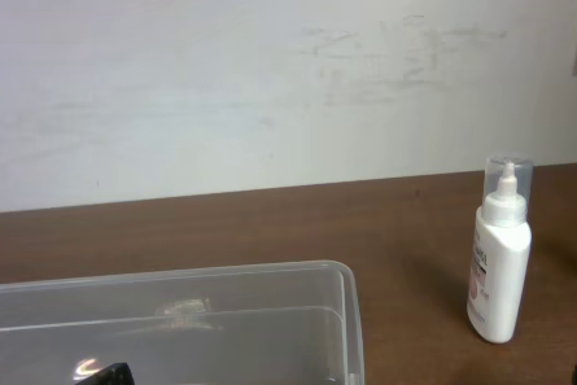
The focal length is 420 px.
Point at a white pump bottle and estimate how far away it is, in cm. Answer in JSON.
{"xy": [503, 231], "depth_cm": 28.1}
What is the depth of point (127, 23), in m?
0.52
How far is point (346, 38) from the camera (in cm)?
53.1
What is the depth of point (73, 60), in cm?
53.4
